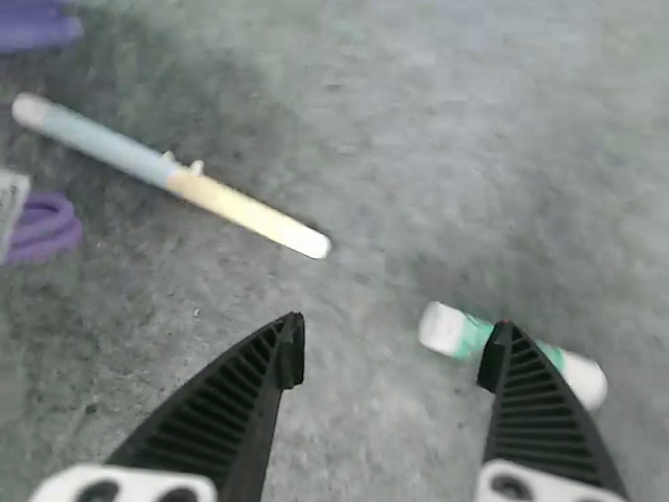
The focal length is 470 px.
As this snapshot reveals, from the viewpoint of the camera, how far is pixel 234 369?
0.10 metres

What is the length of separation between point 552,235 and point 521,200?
0.02 meters

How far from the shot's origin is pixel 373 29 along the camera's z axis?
0.22 meters

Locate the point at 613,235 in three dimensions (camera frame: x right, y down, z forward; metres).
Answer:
(0.131, -0.008, 0.230)

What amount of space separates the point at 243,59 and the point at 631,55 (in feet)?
0.63

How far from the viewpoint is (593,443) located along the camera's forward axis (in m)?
0.08

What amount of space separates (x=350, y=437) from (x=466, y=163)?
137 millimetres

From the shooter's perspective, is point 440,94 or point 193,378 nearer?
point 193,378

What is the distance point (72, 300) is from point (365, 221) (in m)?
0.13

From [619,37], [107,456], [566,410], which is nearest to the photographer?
[566,410]

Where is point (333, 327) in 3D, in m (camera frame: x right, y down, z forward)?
(-0.004, 0.034, 0.213)

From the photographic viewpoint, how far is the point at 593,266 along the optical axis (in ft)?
0.75

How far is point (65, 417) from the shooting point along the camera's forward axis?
0.20 metres

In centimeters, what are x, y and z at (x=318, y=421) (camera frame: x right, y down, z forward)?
(-1.1, 7.6, 21.0)

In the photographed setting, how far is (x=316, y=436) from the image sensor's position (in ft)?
0.69

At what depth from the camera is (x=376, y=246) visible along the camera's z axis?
0.22 m

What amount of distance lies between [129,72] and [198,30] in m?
0.04

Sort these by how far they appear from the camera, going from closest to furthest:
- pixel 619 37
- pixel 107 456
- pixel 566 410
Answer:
pixel 566 410
pixel 107 456
pixel 619 37

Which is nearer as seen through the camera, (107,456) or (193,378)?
(193,378)

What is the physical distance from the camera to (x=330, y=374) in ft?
0.69

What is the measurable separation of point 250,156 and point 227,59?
0.05 meters

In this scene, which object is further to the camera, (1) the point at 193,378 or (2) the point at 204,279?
(2) the point at 204,279

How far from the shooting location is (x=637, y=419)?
22.6 cm
